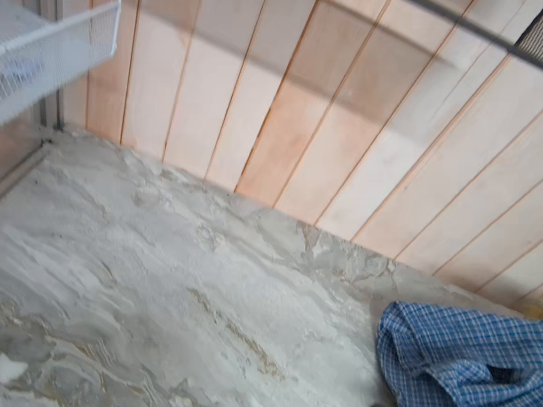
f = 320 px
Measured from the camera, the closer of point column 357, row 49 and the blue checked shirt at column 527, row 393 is the blue checked shirt at column 527, row 393.
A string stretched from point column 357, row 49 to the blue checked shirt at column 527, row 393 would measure thirty-five centimetres.
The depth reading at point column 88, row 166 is thirty-seven centimetres.
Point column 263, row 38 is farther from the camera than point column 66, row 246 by eleven centimetres.
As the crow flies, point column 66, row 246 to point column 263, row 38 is thirty-one centimetres.
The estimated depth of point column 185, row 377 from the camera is twenty-five centimetres.
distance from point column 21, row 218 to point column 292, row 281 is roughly thirty centimetres
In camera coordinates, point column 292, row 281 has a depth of thirty-eight centimetres.
